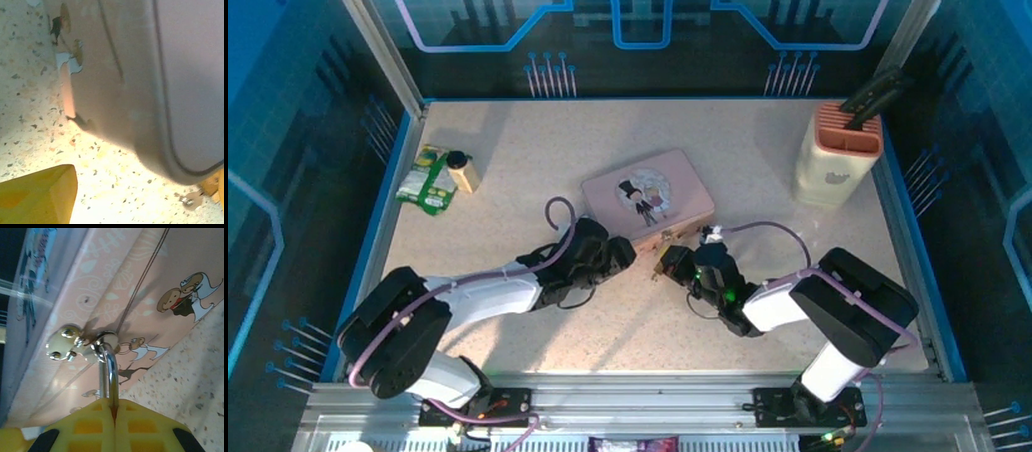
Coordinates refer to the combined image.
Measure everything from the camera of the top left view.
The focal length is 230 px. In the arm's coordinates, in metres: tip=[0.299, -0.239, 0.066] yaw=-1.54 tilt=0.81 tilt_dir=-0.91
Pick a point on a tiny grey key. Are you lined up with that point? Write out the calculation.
Tiny grey key: pixel (191, 199)
Where the gripper would land if lowered vertically: (89, 149)
Error right in the picture ~ 0.093 m
Error up in the picture ~ -0.061 m
Picture right, in the arm's axes = (cos(yaw), sin(yaw)) = (cos(-1.54), sin(-1.54)) = (0.031, -1.000)
Picture up, in the arm's axes = (-sin(yaw), cos(yaw)) = (1.000, 0.031)
Move = error right * picture right + error up * picture up = 0.093 * (0.031, -1.000) + (-0.061) * (1.000, 0.031) = (-0.058, -0.095) m
Goal = tip + move = (0.299, -0.239) + (-0.058, -0.095) = (0.241, -0.334) m
Length of the move = sqrt((-0.058)**2 + (-0.095)**2) = 0.111 m
Lined up (within 0.02 m)? 0.111 >= 0.02, so no
